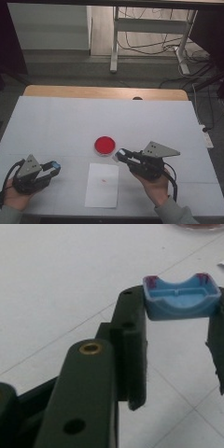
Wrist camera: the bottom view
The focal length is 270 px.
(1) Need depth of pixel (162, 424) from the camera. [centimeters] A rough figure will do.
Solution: 14 centimeters
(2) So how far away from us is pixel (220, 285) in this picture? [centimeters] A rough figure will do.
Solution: 19 centimeters
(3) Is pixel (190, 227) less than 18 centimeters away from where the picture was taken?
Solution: no
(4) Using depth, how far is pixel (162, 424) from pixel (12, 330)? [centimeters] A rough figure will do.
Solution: 11 centimeters
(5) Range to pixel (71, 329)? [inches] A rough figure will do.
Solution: 7 inches
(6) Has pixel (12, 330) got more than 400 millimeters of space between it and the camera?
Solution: no
